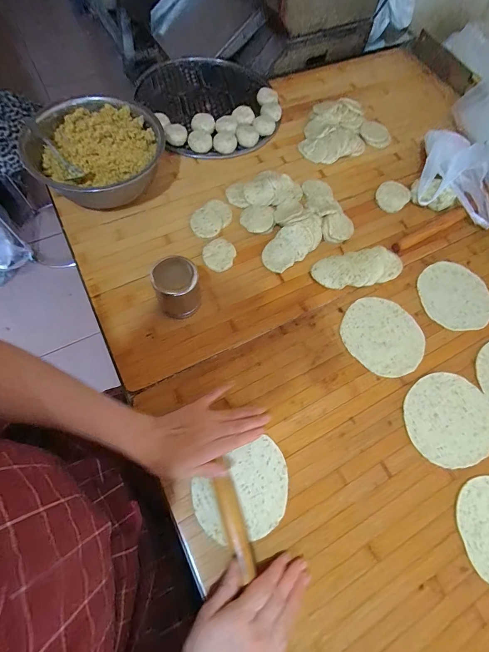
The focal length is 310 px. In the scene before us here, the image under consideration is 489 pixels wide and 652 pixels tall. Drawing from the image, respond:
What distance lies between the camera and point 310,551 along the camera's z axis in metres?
0.381

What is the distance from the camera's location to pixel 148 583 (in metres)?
0.366

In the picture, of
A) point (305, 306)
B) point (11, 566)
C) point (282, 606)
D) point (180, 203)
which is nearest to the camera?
point (11, 566)

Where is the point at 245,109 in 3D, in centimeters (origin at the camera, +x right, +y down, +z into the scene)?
(0.2, -45.7, 65.6)

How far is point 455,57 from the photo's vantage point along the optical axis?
75.7 centimetres

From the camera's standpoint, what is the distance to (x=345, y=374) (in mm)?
475

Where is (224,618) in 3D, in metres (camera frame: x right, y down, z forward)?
(-0.020, 0.298, 0.316)

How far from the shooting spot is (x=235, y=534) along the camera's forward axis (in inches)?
15.04

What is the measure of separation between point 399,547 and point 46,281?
1.408 metres

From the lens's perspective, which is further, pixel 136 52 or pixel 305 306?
pixel 136 52

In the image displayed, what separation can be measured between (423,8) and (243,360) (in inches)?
42.78

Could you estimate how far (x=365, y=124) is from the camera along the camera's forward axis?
696 millimetres

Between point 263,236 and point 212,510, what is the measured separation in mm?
438

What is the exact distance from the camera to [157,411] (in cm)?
43.5

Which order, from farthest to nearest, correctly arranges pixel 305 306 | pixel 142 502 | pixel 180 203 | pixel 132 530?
pixel 180 203
pixel 305 306
pixel 142 502
pixel 132 530

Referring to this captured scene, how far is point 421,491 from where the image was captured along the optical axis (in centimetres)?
41.5

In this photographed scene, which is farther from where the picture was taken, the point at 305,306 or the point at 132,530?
the point at 305,306

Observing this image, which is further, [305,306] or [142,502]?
[305,306]

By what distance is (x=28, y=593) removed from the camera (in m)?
0.189

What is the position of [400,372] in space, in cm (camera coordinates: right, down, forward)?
(24.1, 7.2, 48.0)

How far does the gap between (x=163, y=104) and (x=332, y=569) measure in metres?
0.950

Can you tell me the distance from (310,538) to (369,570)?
0.077m

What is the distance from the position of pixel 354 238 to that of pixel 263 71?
0.511 m
